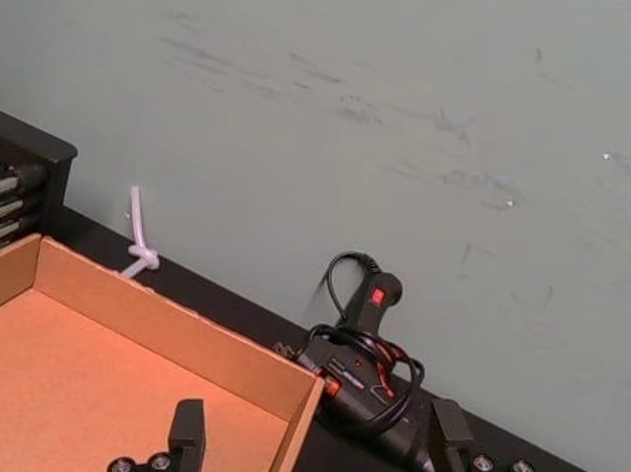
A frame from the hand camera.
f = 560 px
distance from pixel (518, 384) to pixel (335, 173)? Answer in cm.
~20.4 cm
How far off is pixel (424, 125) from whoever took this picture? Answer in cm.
Close to 36.8 cm.
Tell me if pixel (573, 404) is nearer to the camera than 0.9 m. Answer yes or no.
Yes.
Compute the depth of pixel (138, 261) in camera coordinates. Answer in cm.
Looks like 40.7 cm.
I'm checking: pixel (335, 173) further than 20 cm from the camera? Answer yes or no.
Yes.
